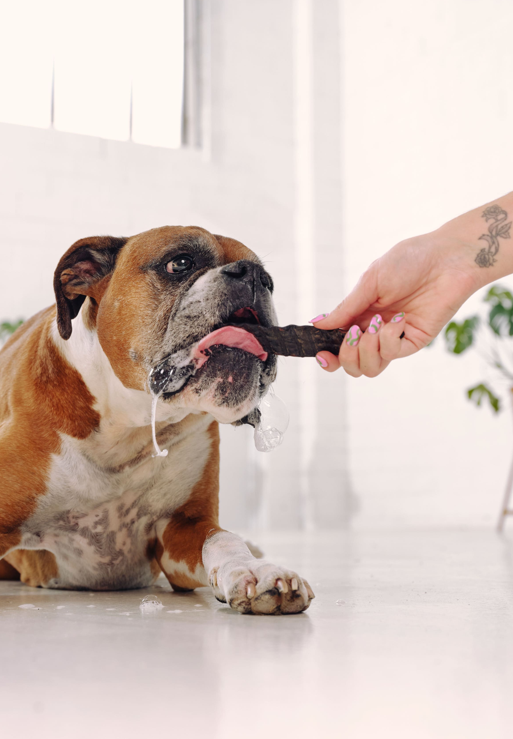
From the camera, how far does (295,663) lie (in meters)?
0.93

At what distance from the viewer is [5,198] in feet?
22.6

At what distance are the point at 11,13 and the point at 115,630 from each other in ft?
23.5

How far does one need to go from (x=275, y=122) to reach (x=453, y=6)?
7.07ft

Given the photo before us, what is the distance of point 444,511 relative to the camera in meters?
6.58

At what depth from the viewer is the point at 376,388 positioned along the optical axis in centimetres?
761

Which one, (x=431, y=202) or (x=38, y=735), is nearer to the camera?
(x=38, y=735)

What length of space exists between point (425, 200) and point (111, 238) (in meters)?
5.82

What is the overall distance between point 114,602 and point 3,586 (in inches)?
20.2

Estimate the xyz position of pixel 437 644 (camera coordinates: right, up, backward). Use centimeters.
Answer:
(25, -37, -105)

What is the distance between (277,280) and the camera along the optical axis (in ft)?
26.3

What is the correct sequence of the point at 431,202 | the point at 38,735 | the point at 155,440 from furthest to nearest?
1. the point at 431,202
2. the point at 155,440
3. the point at 38,735

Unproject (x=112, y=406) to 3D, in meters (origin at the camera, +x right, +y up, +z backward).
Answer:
(-0.31, -0.08, -1.68)

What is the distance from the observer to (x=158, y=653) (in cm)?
99

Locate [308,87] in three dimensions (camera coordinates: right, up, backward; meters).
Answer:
(0.55, 2.99, -8.22)

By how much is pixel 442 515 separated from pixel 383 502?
2.73 ft

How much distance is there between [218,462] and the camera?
1.94 meters

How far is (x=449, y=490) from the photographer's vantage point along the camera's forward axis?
21.5 ft

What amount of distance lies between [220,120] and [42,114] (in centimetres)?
181

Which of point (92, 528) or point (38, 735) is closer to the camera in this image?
point (38, 735)

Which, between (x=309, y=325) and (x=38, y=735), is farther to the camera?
(x=309, y=325)

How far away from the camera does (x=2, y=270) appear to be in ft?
22.4

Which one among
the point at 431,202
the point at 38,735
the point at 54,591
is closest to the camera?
the point at 38,735
